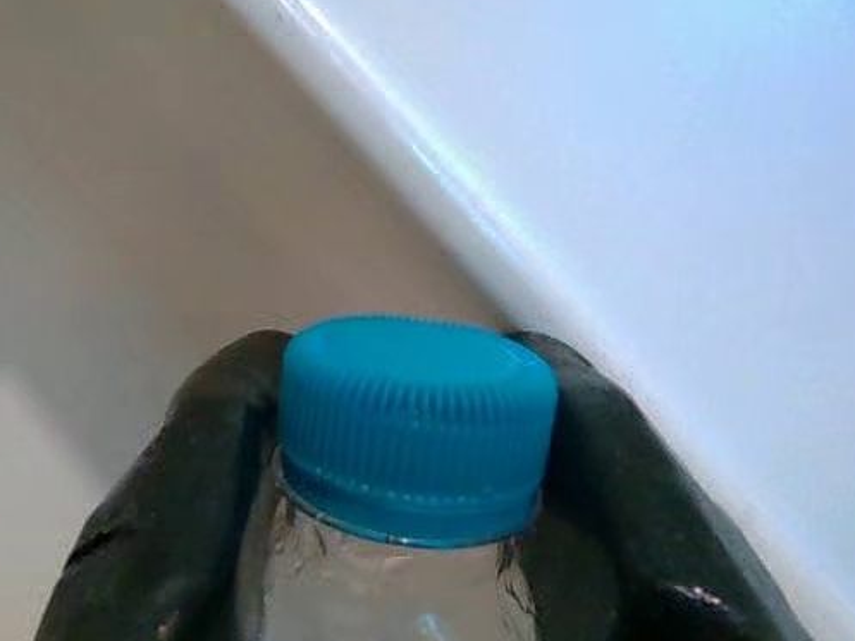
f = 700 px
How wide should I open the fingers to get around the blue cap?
Approx. 2.8 cm.
